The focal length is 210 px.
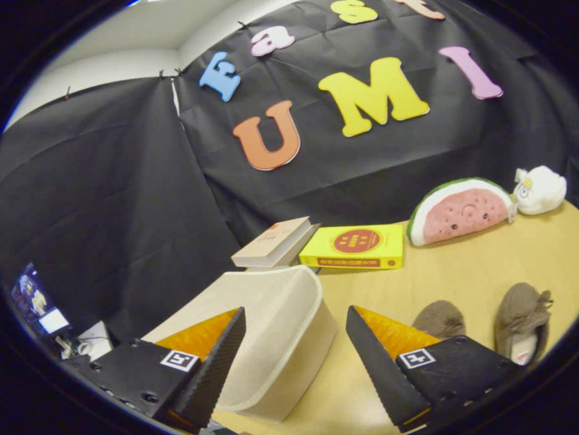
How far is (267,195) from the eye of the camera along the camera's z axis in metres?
0.998

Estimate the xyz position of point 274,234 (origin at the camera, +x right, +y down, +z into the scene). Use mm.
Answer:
(-50, 64, 689)

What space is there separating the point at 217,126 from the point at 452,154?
115.0 cm

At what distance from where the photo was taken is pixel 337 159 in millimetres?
793

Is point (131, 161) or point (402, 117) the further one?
point (131, 161)

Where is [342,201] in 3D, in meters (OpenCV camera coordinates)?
(0.217, -0.077, 0.845)

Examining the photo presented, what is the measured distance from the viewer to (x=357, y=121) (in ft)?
2.287

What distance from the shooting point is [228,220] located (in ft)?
3.794

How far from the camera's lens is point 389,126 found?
648 millimetres

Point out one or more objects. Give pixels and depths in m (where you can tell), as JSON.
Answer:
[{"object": "white plush toy", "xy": [540, 189]}, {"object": "yellow book", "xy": [357, 246], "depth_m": 0.506}, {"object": "screen", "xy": [39, 304]}, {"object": "tan book", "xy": [275, 242], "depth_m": 0.610}, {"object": "wooden table", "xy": [466, 270], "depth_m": 0.294}, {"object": "watermelon-slice plush", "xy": [459, 212], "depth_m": 0.381}]

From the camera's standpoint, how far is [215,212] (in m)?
1.148

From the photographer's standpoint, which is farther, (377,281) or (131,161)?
(131,161)

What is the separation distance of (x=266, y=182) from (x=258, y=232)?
305 mm

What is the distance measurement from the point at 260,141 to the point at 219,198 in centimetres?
44.9

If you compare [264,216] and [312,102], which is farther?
[264,216]

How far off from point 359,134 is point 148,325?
139.3 centimetres

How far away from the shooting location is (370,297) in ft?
1.232

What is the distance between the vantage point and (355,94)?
0.650 meters
